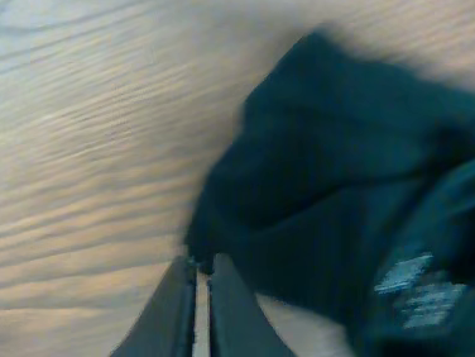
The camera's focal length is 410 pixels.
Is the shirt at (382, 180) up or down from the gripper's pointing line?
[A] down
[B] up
[A] down
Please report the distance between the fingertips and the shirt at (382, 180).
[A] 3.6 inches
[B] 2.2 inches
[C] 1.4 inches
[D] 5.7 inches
[D] 5.7 inches
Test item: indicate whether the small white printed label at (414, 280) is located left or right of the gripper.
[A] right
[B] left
[A] right
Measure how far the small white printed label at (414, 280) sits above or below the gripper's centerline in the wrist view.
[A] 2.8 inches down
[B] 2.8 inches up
[A] 2.8 inches down
